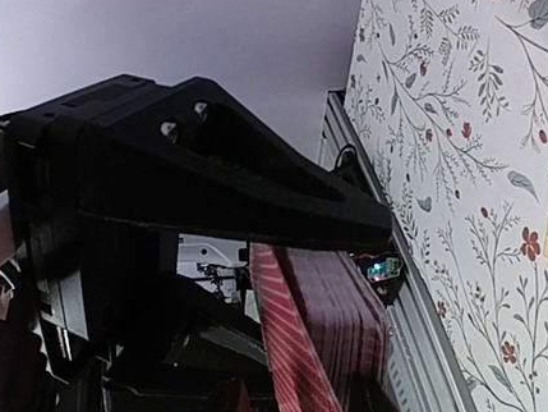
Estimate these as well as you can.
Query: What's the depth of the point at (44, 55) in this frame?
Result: 50.5 cm
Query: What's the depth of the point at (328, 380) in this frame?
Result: 8.9 cm
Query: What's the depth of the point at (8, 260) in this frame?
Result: 11.4 cm
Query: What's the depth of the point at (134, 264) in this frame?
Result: 15.0 cm
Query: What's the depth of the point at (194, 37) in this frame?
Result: 52.6 cm
